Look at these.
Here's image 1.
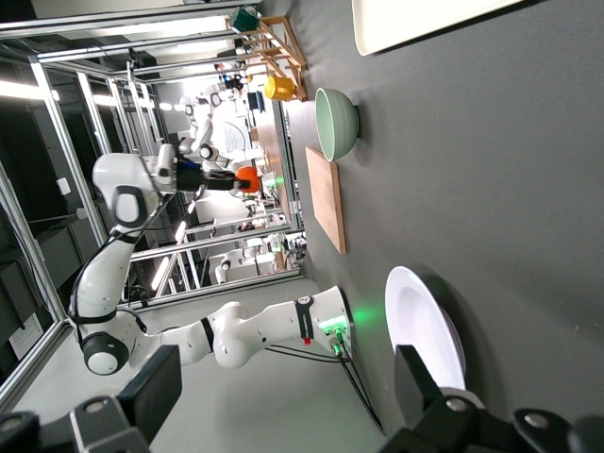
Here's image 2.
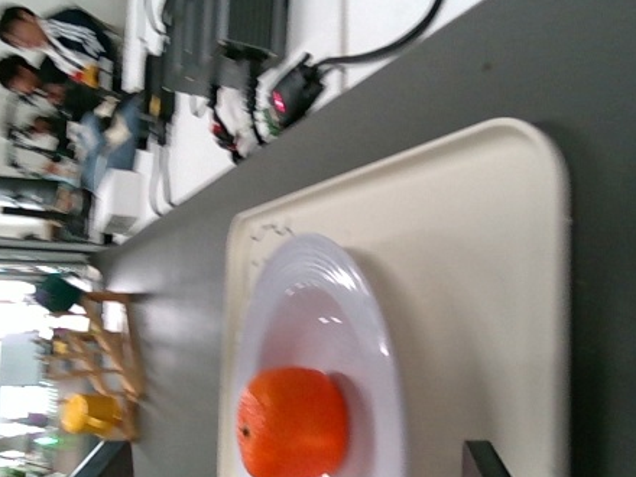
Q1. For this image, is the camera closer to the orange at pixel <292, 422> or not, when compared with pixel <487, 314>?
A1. No.

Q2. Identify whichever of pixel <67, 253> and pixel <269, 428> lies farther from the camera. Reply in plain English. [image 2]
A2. Farther: pixel <67, 253>

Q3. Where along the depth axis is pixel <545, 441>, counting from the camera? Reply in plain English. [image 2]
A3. Estimated at 8.1in.

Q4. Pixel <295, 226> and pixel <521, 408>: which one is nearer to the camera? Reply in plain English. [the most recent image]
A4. Pixel <521, 408> sits closer.

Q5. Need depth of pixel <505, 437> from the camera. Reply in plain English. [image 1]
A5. Estimated at 3.8in.

